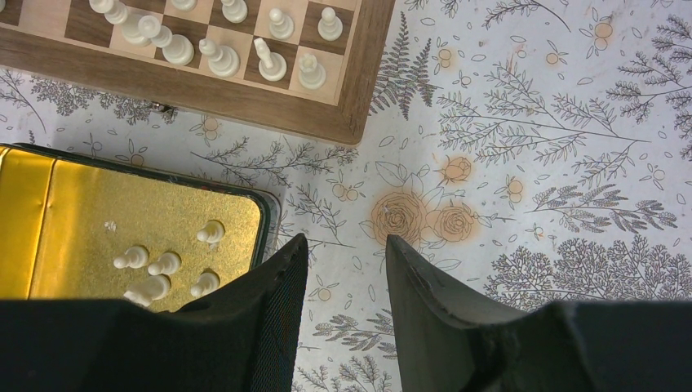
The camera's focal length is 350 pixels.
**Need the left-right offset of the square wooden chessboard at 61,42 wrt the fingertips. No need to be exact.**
19 cm left.

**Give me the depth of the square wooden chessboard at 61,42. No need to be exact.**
23 cm.

